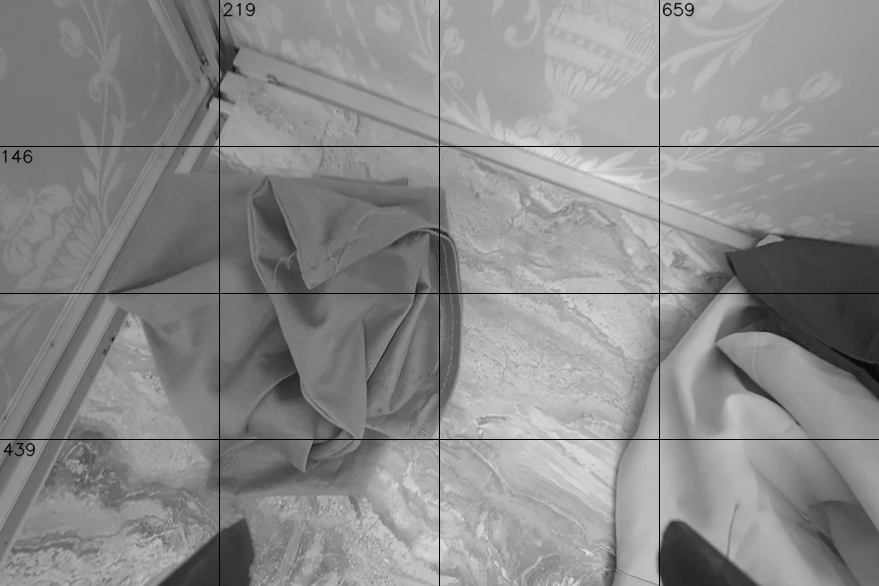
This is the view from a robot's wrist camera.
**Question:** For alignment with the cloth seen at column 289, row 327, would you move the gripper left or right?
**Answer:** left

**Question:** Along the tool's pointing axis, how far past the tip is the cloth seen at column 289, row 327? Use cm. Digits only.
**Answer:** 14.8

